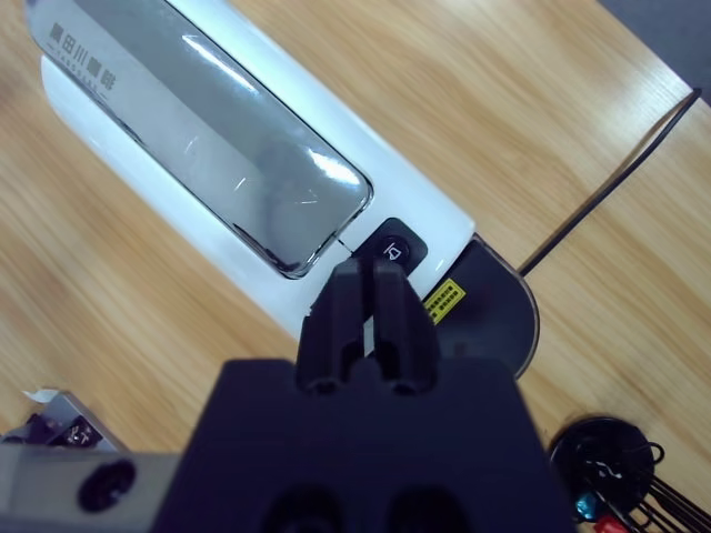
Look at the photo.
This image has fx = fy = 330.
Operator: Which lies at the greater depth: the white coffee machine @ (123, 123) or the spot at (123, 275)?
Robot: the spot at (123, 275)
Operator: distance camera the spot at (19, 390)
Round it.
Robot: 37 centimetres
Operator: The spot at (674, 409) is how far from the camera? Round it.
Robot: 34 centimetres
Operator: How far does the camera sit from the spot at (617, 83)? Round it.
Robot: 34 centimetres
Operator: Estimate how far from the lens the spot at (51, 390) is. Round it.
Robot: 36 centimetres
